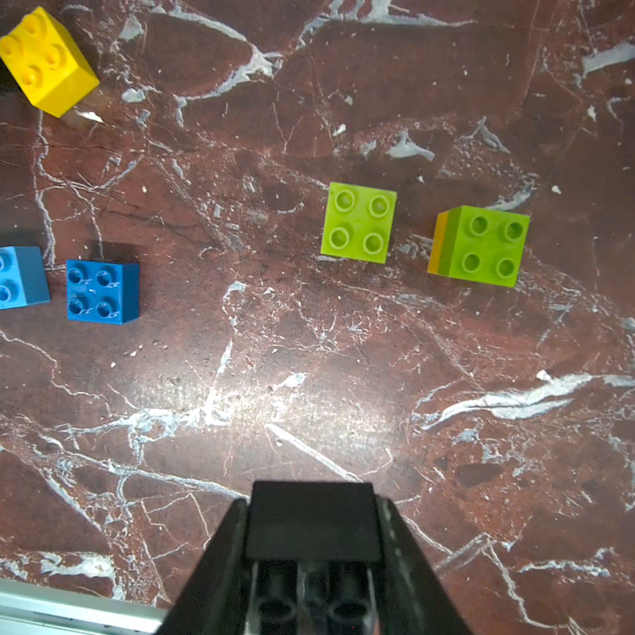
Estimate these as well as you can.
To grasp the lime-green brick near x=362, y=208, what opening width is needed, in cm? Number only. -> 3.1
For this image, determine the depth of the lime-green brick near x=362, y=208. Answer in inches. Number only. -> 6.6
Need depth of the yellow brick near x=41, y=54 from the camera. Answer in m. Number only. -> 0.183
